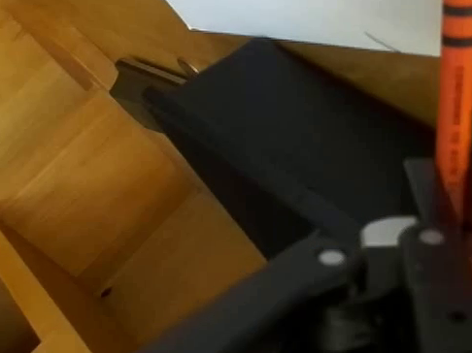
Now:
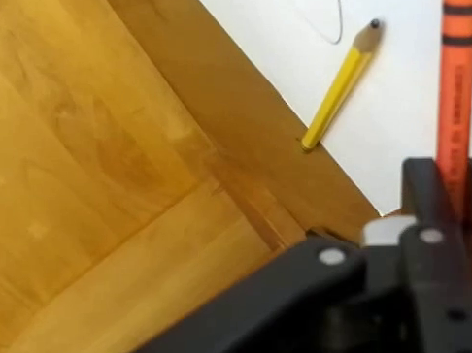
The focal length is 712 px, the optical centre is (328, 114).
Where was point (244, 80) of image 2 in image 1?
out of view
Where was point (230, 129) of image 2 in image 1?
out of view
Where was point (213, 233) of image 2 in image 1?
[21, 79]
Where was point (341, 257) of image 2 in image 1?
on the gripper
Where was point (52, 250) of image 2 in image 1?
out of view
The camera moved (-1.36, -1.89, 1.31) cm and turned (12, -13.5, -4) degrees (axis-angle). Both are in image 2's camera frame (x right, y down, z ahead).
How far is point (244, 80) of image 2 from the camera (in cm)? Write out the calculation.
Same point in image 1: out of view, so can't triangulate
Estimated depth ~ 40.3 cm
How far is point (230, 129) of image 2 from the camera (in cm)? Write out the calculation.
Same point in image 1: out of view, so can't triangulate
Estimated depth ~ 53.9 cm
